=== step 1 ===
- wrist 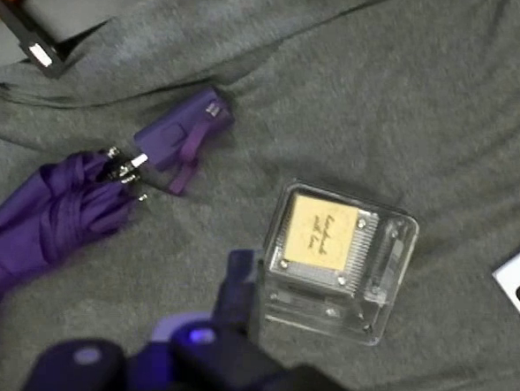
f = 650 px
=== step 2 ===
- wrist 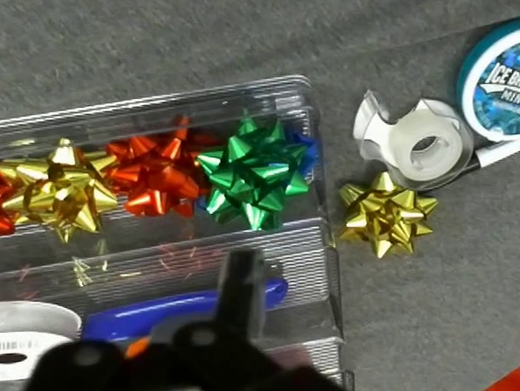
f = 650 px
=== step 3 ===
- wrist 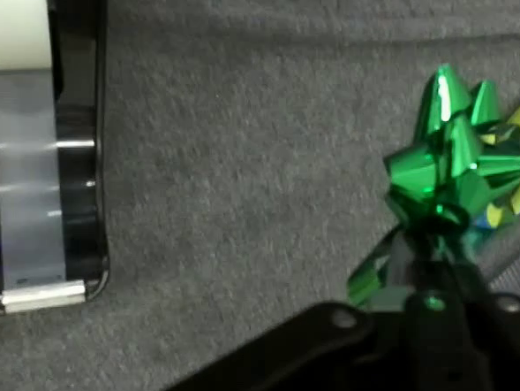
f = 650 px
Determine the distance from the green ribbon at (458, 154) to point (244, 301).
19.0cm.

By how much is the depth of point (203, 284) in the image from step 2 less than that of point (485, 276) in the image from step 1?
10.6cm.

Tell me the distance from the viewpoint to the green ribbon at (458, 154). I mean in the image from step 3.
15.3cm.

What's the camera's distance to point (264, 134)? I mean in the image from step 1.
54.2cm.

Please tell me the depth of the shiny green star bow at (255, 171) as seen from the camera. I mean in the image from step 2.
37.3cm.

